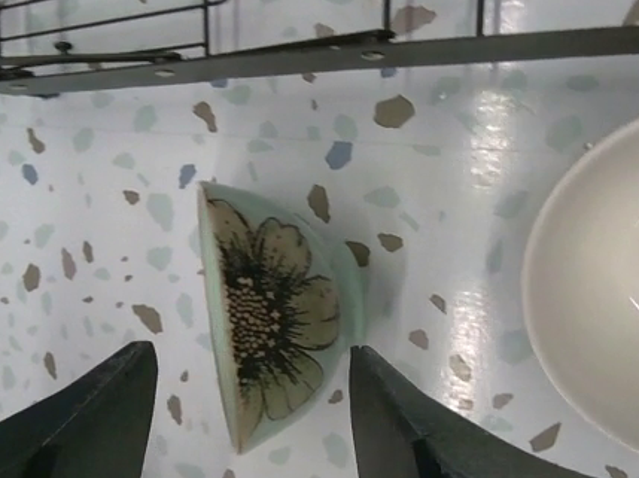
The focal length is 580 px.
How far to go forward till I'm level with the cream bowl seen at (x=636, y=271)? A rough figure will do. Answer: 0.07 m
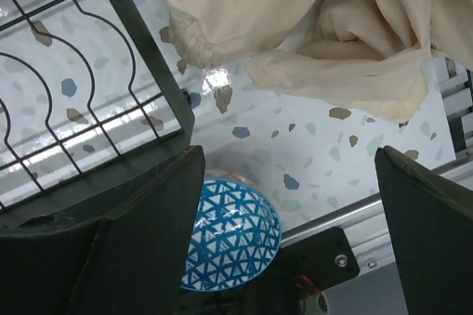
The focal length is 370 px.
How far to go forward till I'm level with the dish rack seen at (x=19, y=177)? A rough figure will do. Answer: 0.07 m
